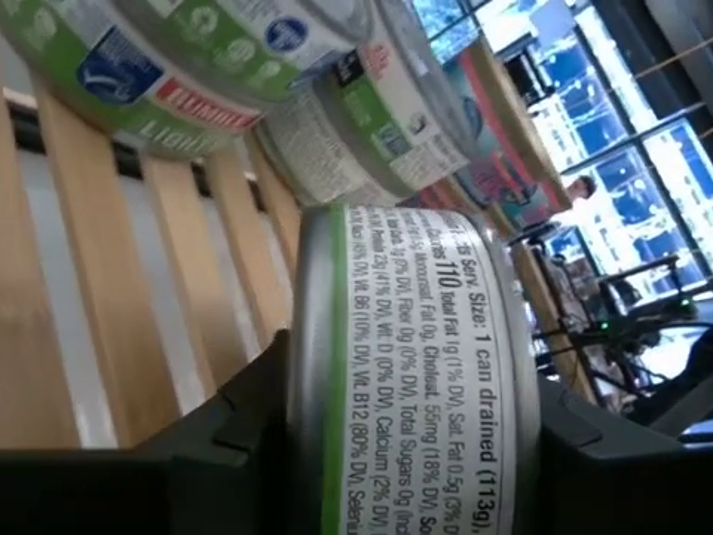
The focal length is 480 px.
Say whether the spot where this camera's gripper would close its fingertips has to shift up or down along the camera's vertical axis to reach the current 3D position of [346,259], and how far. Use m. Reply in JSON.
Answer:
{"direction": "up", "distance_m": 0.021}

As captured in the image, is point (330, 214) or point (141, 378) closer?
point (330, 214)

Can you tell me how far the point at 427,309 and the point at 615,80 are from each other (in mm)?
4395

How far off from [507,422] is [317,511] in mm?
27

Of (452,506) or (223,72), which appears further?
(223,72)

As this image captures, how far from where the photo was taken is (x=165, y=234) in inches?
5.12

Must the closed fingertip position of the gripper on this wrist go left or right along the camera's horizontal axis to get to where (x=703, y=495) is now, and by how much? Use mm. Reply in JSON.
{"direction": "right", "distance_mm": 25}

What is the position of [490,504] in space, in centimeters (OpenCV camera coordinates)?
(1.7, 3.1, 6.3)

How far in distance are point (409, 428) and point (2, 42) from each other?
123 mm

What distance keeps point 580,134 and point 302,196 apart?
4147mm

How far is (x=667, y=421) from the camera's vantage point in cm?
58.5

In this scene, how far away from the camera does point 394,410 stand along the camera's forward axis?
0.206 feet

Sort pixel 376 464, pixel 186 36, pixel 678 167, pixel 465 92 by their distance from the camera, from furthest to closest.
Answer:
pixel 678 167, pixel 465 92, pixel 186 36, pixel 376 464

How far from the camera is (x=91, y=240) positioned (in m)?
0.107

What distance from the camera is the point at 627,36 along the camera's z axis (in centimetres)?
374.6

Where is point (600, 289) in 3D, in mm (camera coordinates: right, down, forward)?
(1458, 130, 2957)

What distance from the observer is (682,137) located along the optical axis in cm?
356.0

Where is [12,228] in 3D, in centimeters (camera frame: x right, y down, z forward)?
(-6.9, -0.8, 9.2)

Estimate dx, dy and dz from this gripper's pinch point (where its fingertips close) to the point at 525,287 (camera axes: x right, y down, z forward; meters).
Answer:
(0.622, 0.055, 1.723)

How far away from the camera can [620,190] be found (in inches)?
144.98

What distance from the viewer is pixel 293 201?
0.192 m

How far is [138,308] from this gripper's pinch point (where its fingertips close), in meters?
0.056

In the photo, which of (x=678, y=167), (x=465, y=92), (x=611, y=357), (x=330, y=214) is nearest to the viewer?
(x=330, y=214)

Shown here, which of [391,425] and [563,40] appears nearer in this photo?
[391,425]

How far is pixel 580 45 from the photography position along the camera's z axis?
3830 millimetres

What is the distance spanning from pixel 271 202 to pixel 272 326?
2.07 inches
